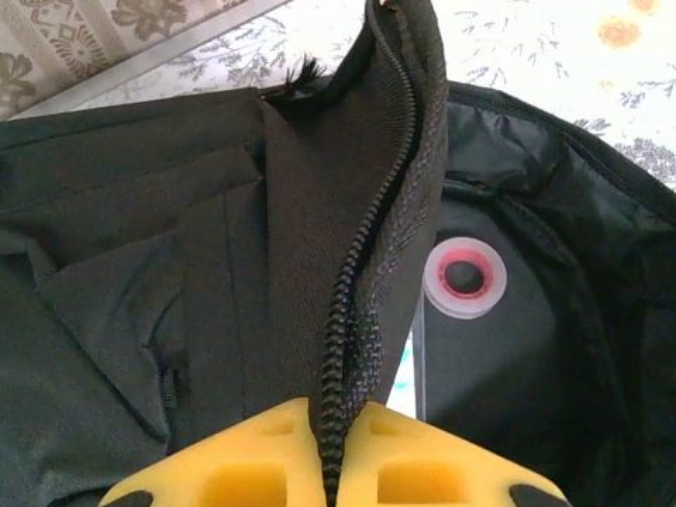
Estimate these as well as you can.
The depth at the surface at (571, 258) is 13.1 inches.
A straight line from the surface at (614, 395) to the surface at (361, 14) would be 13.4 inches long.
Depth comparison of the surface at (431, 414) and the surface at (68, 342): the farther is the surface at (431, 414).
The surface at (614, 395) appears at a camera distance of 12.2 inches.
